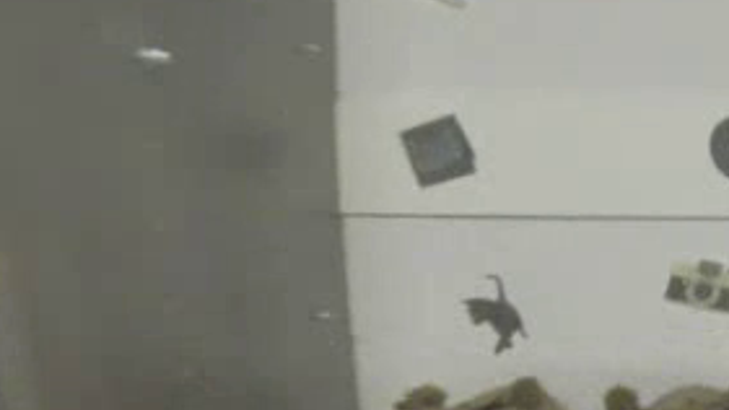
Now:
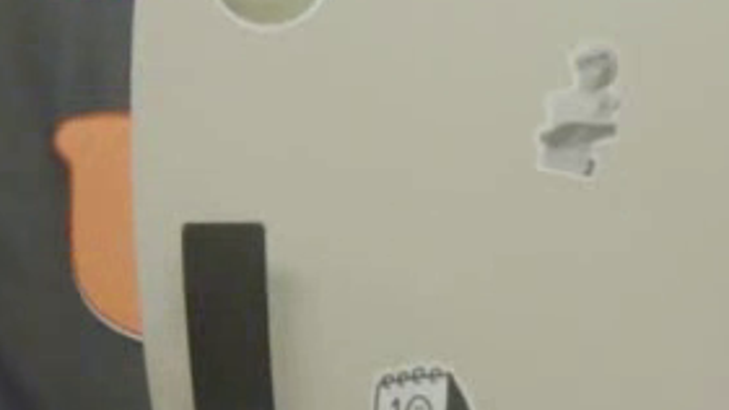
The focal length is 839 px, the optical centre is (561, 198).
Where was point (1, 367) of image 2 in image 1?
out of view
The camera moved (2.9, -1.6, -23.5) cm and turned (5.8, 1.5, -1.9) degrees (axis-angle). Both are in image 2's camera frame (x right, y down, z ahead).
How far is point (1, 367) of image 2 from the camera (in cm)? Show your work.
In image 1: out of view, so can't triangulate
Depth ~ 84.4 cm
